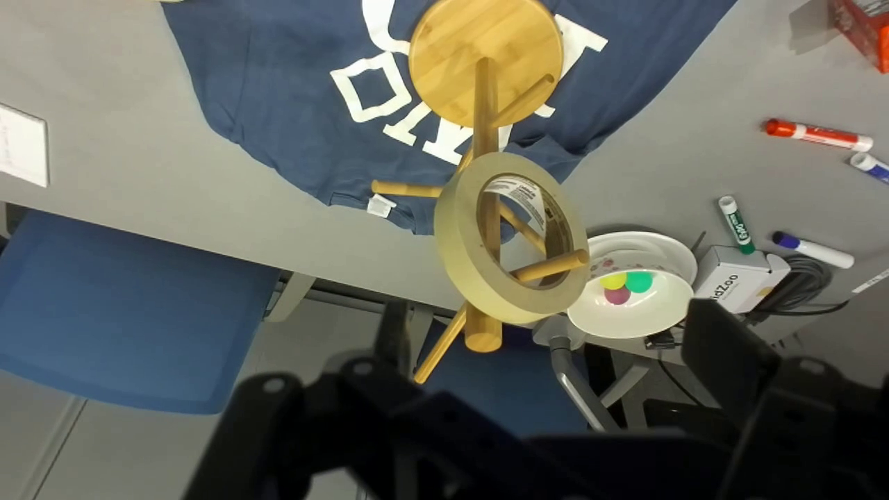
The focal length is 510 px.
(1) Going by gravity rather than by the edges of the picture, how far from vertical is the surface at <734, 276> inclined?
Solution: Approx. 86 degrees
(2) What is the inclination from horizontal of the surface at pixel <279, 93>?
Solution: Approx. 1 degree
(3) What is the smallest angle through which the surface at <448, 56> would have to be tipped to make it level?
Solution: Approx. 2 degrees
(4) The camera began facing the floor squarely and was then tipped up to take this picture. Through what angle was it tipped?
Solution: Approx. 50 degrees
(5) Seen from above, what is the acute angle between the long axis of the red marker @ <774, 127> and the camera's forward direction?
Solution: Approx. 84 degrees
